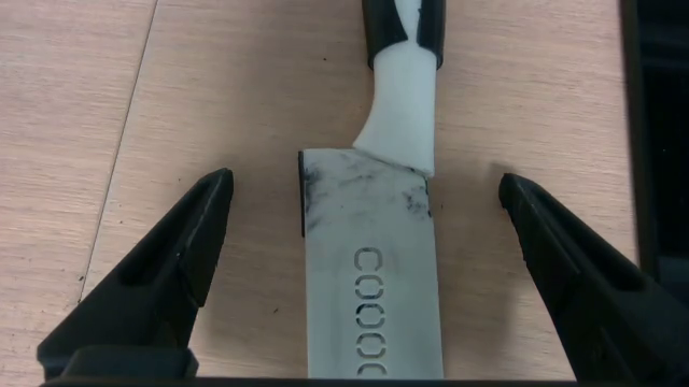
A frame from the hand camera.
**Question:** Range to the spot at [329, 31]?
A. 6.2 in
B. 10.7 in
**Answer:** A

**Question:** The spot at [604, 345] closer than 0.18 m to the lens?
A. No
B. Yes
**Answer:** B

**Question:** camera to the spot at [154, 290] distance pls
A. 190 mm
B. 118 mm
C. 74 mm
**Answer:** C

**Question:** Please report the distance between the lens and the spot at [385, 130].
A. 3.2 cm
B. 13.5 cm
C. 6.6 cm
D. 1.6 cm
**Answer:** B

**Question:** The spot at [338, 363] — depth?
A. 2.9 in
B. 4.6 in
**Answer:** B

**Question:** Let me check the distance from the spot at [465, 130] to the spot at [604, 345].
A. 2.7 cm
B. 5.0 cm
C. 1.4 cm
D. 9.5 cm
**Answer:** D

